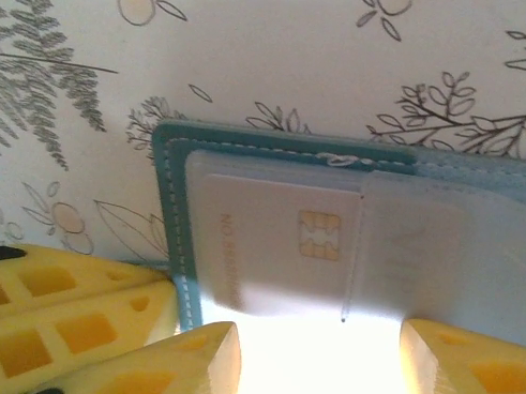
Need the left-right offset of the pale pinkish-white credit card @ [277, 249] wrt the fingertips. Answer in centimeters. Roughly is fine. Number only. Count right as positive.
-1
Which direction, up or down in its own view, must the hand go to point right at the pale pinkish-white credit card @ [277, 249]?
up
